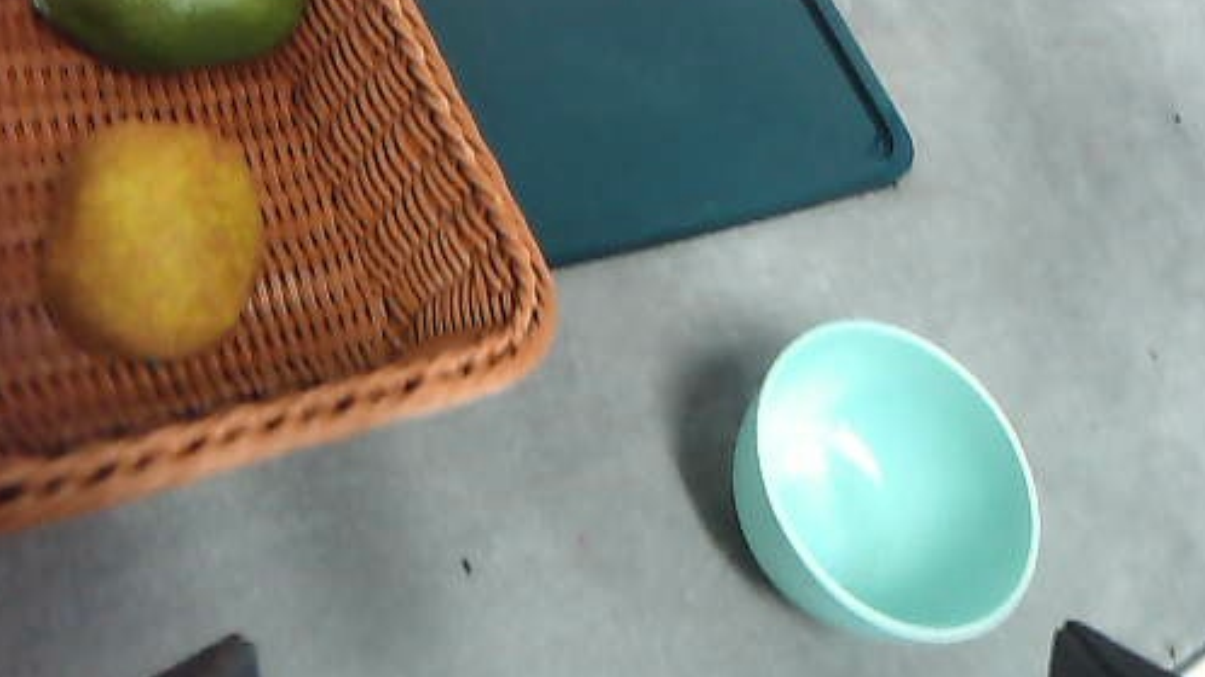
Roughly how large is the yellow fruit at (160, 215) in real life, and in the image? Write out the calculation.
Actual size ≈ 7.1 cm
Endpoints: (128, 356), (181, 126)
Size in pixels = √((181 − 128)² + (356 − 126)²) = 236 px
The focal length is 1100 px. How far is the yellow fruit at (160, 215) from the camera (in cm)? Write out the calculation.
Depth = focal length × actual size ÷ size in pixels = 1100 × 7.1 ÷ 236 = 33.1 cm
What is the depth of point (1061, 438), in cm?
52.0
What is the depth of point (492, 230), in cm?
35.6
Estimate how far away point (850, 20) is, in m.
0.588
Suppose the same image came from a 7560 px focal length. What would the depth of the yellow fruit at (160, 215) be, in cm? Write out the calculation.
Depth = focal length × actual size ÷ size in pixels = 7560 × 7.1 ÷ 236 = 227.4 cm
